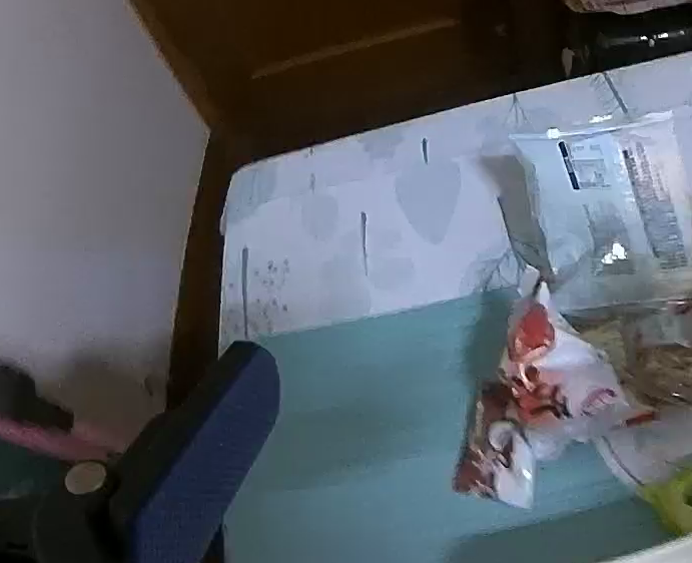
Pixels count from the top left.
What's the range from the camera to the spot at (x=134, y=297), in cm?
123.4
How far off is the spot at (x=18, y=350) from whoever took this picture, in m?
0.892
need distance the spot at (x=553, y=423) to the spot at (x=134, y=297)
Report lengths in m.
1.064
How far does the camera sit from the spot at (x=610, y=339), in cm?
38.3
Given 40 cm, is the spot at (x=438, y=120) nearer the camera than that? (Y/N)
N
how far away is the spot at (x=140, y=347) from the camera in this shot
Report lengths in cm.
122.5
